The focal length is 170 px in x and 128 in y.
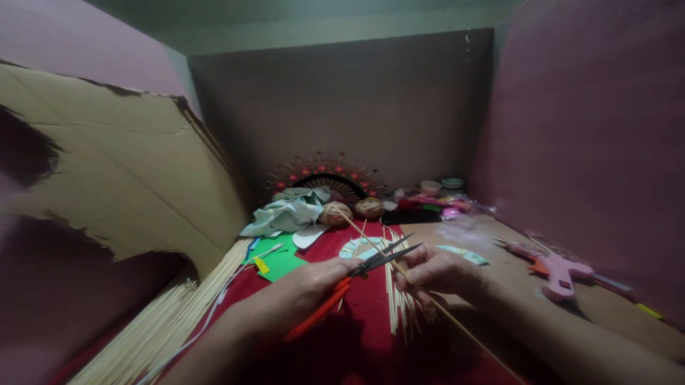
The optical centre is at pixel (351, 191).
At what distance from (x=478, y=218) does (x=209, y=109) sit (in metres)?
0.825

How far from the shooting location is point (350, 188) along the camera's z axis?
61.1 cm

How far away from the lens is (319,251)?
38.2 cm

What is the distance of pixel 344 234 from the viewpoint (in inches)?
17.22

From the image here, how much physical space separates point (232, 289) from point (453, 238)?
0.456 metres

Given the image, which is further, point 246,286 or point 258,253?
point 258,253

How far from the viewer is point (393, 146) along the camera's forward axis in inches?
23.51

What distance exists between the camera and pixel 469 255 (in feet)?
1.066

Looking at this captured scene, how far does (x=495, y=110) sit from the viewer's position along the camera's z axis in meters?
0.418

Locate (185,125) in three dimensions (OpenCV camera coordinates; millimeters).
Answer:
(-377, -200, 385)

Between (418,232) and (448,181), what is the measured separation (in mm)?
271

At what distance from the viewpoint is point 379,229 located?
0.445 meters

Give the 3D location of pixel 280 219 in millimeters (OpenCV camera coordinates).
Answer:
(-195, 101, 466)

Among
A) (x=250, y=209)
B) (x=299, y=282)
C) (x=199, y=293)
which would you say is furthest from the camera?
(x=250, y=209)

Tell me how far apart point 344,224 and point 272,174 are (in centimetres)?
33.2

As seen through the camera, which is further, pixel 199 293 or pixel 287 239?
pixel 287 239

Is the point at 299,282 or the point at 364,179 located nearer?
the point at 299,282

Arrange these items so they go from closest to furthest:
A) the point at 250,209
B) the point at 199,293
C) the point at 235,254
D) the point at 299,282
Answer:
the point at 299,282 → the point at 199,293 → the point at 235,254 → the point at 250,209

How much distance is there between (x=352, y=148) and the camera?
0.566 m

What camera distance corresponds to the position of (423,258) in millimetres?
209

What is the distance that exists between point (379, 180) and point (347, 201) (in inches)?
5.97

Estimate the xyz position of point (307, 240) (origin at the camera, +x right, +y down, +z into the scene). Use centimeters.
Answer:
(-10.6, 15.6, 40.9)

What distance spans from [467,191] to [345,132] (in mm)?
475
